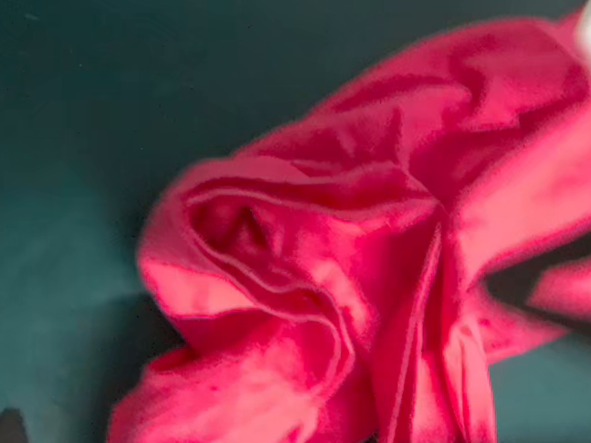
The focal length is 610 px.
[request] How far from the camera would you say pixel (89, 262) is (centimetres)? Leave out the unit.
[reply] 24.3
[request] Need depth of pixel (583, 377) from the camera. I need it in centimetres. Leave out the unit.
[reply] 36.1
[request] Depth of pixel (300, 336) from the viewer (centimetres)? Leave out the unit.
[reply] 24.1
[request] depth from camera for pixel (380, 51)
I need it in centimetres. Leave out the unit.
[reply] 31.4
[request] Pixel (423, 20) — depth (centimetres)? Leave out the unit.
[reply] 32.9
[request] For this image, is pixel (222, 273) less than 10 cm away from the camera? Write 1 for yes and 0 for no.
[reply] 0
